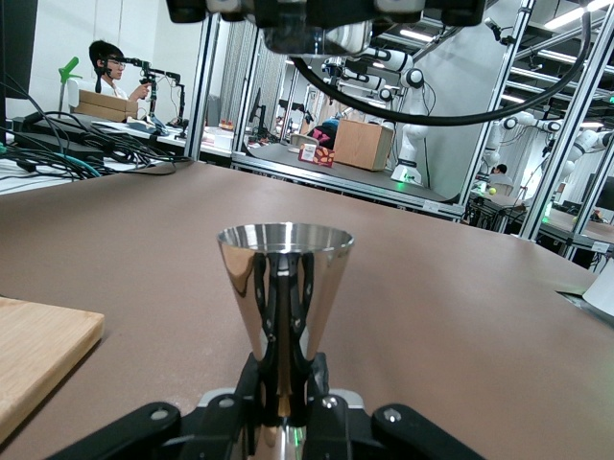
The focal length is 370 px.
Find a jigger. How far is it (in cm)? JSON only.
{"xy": [284, 267], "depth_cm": 10.6}
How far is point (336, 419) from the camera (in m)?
0.109
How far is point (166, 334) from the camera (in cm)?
30.1
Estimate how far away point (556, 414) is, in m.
0.321
